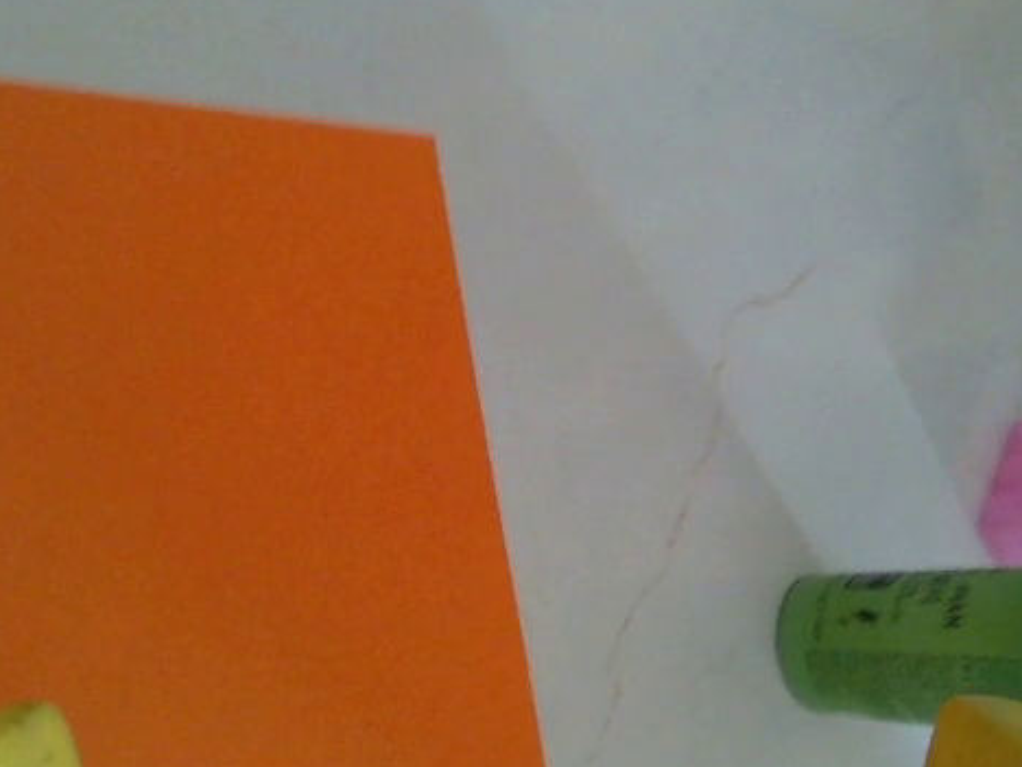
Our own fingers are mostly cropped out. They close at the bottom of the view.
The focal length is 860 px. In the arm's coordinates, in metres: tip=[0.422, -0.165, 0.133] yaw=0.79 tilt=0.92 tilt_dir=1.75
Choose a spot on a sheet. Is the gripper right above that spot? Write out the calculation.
Sheet: pixel (136, 492)
Spot straight below the gripper: (181, 702)
Gap right in the picture ≈ -0.013 m
Gap up in the picture ≈ 0.043 m
Picture right, in the arm's axes = (cos(yaw), sin(yaw)) = (cos(0.79), sin(0.79)) = (0.704, 0.710)
Picture up, in the arm's axes = (-sin(yaw), cos(yaw)) = (-0.710, 0.704)
Move = gap right × picture right + gap up × picture up = -0.013 × (0.704, 0.710) + 0.043 × (-0.710, 0.704) = (-0.040, 0.021) m
Target = tip + move = (0.422, -0.165) + (-0.040, 0.021) = (0.382, -0.144) m
Length of the move = √((-0.040)² + 0.021²) = 0.045 m
Lined up (within 0.02 m)? 0.045 ≥ 0.02, so no
